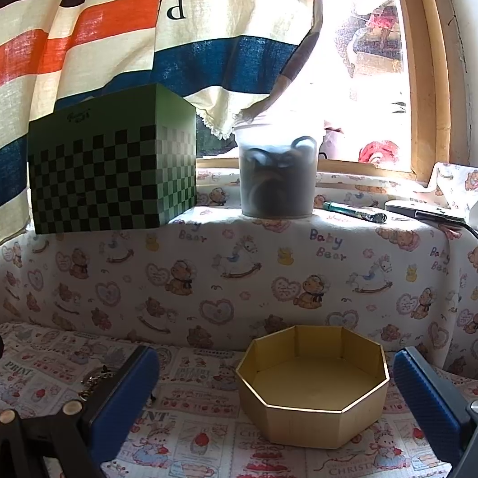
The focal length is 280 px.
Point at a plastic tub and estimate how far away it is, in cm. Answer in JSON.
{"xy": [278, 151], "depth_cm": 24.1}
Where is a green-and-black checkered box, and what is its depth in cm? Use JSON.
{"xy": [112, 162], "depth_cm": 20.4}
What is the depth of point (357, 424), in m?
0.172
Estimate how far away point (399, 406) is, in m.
0.212
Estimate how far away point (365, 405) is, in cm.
16.9
